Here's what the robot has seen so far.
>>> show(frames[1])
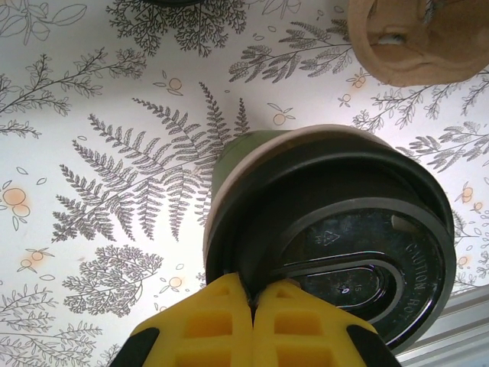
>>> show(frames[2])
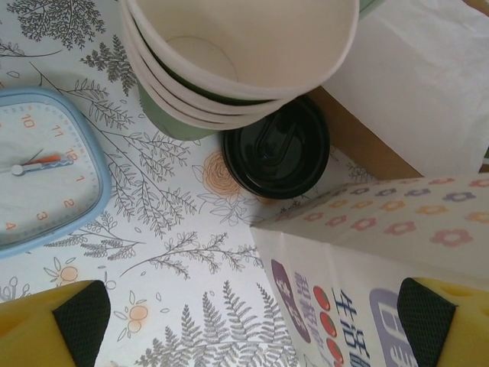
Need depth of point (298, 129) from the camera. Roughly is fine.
0.26 meters
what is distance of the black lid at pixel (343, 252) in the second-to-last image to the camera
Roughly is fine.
0.09 meters
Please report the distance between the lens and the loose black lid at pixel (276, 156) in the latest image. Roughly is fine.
0.26 meters
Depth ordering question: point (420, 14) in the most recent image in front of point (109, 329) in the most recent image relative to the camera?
No
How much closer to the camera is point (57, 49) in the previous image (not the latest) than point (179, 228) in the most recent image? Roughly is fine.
0.07 meters
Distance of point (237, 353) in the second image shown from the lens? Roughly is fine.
0.25 meters
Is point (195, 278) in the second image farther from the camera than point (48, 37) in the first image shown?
Yes
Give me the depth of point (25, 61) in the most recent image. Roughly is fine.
0.21 meters
